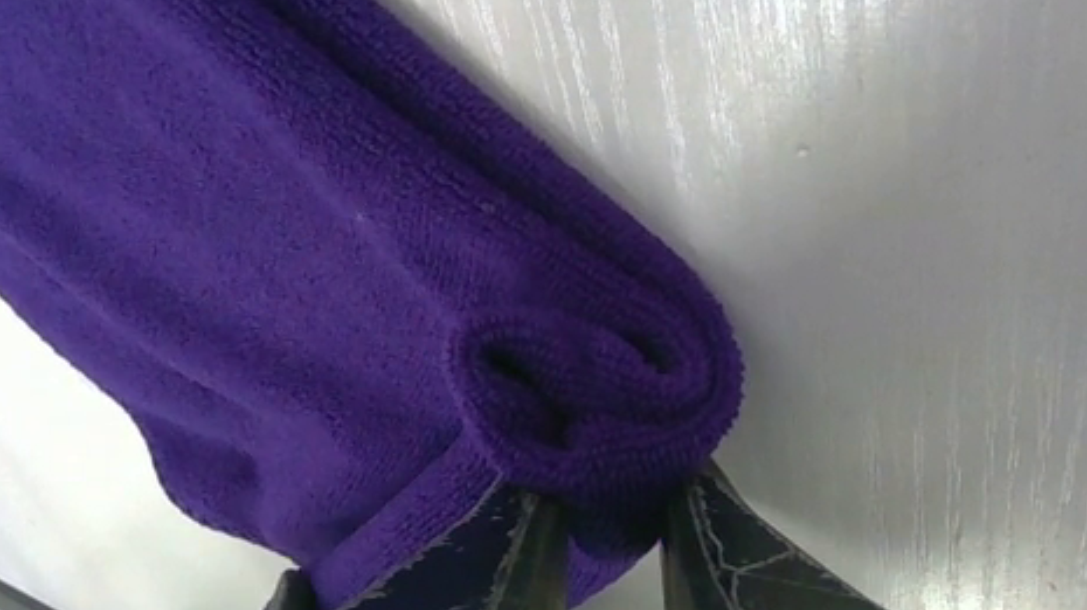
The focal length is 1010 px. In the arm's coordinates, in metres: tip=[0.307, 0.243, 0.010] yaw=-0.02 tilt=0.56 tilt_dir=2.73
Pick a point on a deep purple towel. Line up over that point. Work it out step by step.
Deep purple towel: at (377, 319)
Spot straight below the gripper: (633, 424)
Offset right in the picture ~ -0.043 m
Offset up in the picture ~ 0.008 m
Picture right, in the arm's axes = (cos(yaw), sin(yaw)) = (cos(-0.02), sin(-0.02)) = (1.000, -0.020)
Picture up, in the arm's axes = (-sin(yaw), cos(yaw)) = (0.020, 1.000)
Move = offset right * picture right + offset up * picture up = -0.043 * (1.000, -0.020) + 0.008 * (0.020, 1.000) = (-0.043, 0.009) m
New position = tip + move = (0.307, 0.243) + (-0.043, 0.009) = (0.264, 0.252) m
Length of the move = sqrt((-0.043)**2 + 0.009**2) = 0.044 m
Already lined up (within 0.02 m)? 0.044 >= 0.02, so no
